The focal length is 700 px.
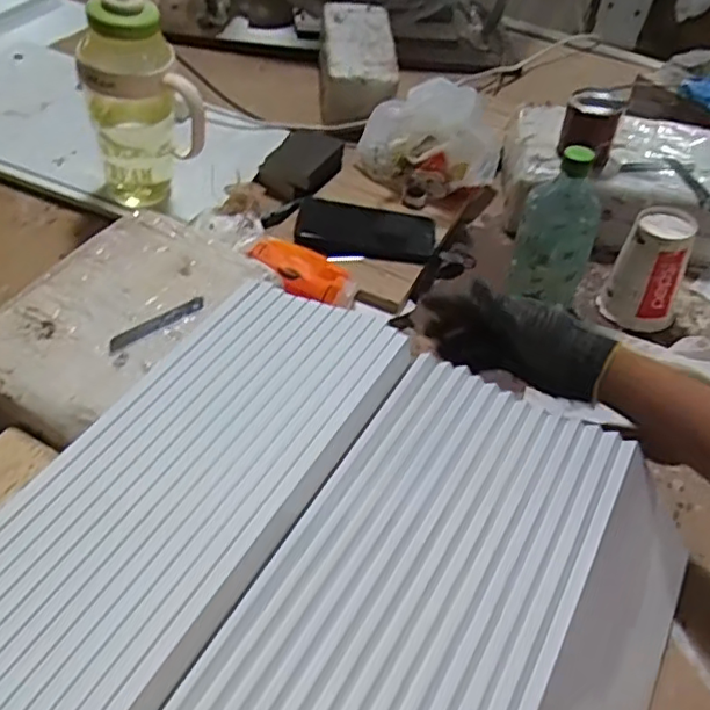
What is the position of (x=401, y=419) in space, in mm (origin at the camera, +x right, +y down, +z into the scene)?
(39, 54, 581)

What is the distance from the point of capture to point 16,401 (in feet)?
1.896

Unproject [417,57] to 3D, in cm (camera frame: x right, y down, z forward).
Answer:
(10.8, -51.8, 121.0)

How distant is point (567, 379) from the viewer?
1.919 feet

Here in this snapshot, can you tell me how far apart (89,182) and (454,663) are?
727 millimetres

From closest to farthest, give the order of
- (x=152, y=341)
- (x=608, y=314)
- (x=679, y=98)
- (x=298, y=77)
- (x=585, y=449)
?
1. (x=585, y=449)
2. (x=152, y=341)
3. (x=608, y=314)
4. (x=679, y=98)
5. (x=298, y=77)

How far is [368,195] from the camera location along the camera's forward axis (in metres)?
0.915

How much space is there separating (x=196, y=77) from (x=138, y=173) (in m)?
0.234

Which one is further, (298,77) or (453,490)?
(298,77)

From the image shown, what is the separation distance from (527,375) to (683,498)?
19.8 cm

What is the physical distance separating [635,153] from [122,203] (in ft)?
2.148

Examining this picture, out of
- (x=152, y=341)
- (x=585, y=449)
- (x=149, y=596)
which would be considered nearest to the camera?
(x=149, y=596)

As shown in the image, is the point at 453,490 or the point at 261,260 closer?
the point at 453,490

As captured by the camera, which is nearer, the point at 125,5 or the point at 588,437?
the point at 588,437

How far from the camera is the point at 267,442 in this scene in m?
0.561

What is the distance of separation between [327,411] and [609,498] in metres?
0.232

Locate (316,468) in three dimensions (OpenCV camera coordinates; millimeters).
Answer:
(-31, 90, 554)

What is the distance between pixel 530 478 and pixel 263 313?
270 mm

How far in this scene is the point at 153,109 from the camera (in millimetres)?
819

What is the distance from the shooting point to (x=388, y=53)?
3.471ft

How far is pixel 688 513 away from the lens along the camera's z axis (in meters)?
0.639

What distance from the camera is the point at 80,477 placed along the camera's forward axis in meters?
0.539

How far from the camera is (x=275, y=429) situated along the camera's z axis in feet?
1.859
